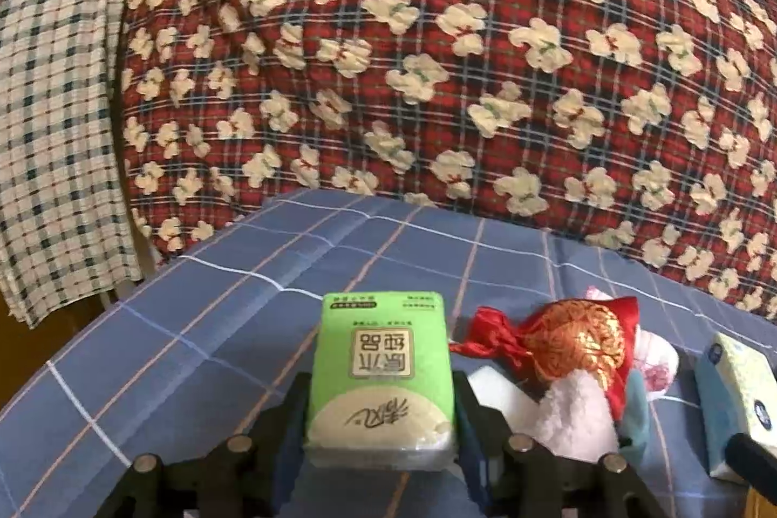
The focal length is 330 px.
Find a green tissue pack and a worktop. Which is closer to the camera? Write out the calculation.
Green tissue pack: pixel (382, 381), depth ≈ 10.6 cm
Worktop: pixel (174, 360), depth ≈ 19.2 cm
Depths: 10.6 < 19.2
Closer to the camera: green tissue pack
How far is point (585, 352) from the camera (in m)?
0.164
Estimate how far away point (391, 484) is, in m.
0.145
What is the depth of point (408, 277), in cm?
30.1
